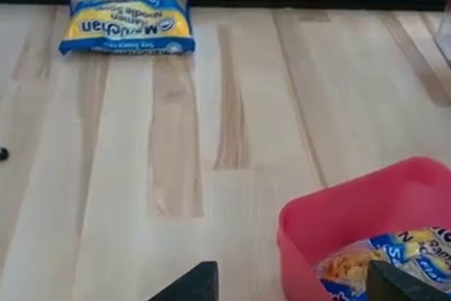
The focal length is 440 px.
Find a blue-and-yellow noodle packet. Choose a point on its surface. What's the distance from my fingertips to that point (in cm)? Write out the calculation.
Where the fingertips would meet: pixel (305, 287), depth ~ 10.9 cm
Blue-and-yellow noodle packet: pixel (128, 14), depth ~ 45.0 cm
Forward = object depth - fingertip depth = 45.0 - 10.9 = 34.1 cm
Right of the fingertips ~ -15.0 cm
Down from the fingertips ~ -22.5 cm
Straight-line distance = sqrt(forward**2 + right**2 + down**2) = sqrt(34.1**2 + (-15.0)**2 + (-22.5)**2) = 43.5 cm
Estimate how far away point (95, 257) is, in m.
0.296
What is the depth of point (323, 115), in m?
0.415
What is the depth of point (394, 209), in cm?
30.7
